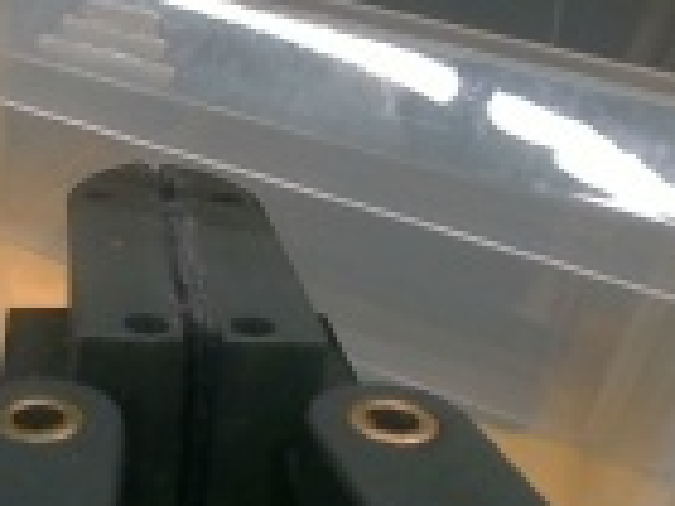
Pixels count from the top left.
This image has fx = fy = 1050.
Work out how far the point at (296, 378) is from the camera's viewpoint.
~8.5 centimeters.
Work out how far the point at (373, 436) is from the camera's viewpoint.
~7.6 centimeters.
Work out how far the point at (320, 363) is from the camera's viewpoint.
~8.5 centimeters.
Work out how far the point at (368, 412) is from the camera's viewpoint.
~7.9 centimeters.
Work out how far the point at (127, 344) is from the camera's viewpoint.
~8.1 centimeters.
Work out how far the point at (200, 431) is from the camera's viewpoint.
~8.6 centimeters.
